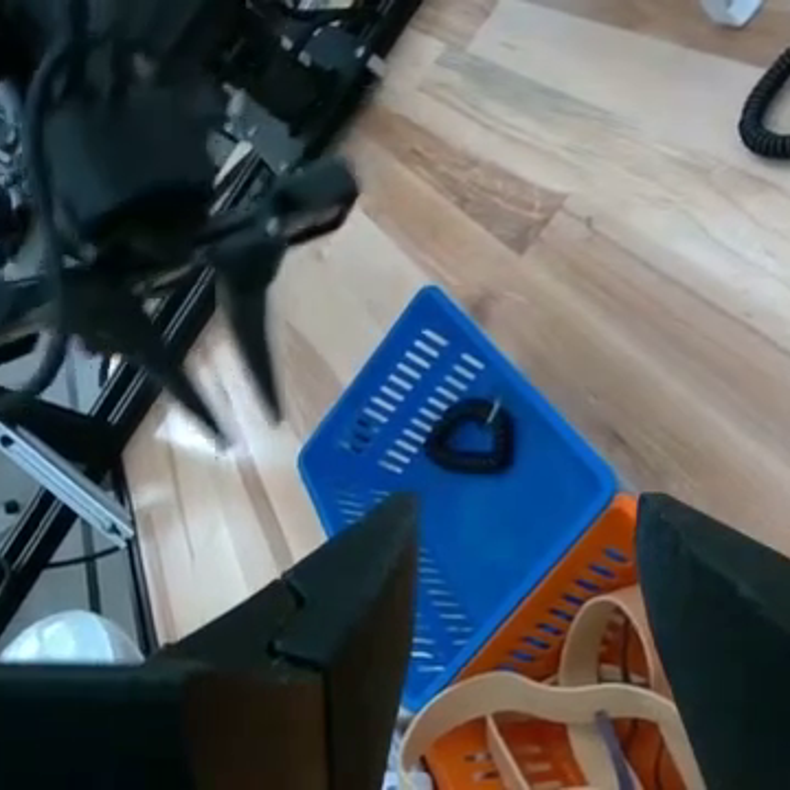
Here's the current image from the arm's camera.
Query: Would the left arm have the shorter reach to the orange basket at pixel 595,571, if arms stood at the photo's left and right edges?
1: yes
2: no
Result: 2: no
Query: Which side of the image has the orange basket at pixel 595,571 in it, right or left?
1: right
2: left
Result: 1: right
